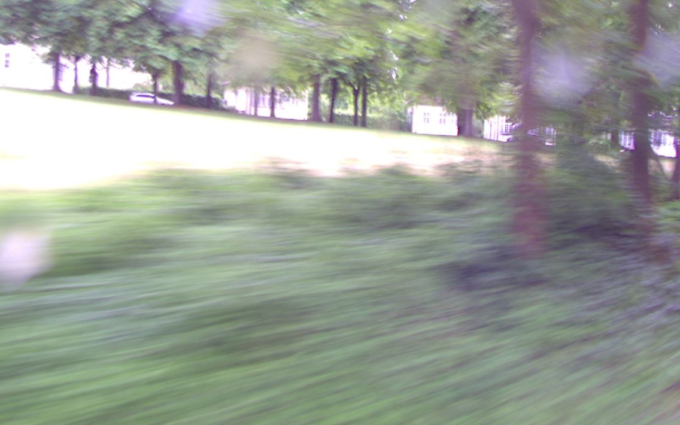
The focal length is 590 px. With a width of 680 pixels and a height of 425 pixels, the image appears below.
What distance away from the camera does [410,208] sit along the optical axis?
271 inches

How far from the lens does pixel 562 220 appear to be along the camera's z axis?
7.50m

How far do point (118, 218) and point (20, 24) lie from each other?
37548 mm

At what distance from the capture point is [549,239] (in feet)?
23.8

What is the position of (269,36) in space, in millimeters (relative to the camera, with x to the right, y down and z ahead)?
(-1040, -2488, 8549)

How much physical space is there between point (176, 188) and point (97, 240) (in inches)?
55.8

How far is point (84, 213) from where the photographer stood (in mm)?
5054

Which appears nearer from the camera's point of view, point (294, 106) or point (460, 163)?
point (460, 163)

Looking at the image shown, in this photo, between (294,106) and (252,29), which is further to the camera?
(294,106)

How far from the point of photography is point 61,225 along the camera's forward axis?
183 inches

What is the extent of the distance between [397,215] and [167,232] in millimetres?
2727

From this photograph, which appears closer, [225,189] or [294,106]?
[225,189]

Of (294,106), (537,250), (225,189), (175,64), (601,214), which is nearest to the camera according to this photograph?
(225,189)

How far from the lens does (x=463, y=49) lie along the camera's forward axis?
10.5 m

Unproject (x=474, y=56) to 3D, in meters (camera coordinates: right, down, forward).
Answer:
(2.36, -2.62, 10.28)

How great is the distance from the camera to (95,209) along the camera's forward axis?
16.8ft

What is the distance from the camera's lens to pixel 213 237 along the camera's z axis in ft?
14.8

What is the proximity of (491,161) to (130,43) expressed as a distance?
101 ft

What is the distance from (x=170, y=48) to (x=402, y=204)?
29639 mm

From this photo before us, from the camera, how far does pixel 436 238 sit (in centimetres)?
595

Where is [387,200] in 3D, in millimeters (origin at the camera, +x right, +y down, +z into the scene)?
(527, -133, 6631)

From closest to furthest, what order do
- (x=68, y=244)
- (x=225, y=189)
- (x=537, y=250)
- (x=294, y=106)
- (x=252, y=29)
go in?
(x=68, y=244) → (x=225, y=189) → (x=537, y=250) → (x=252, y=29) → (x=294, y=106)

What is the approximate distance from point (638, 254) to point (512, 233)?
2.64 meters
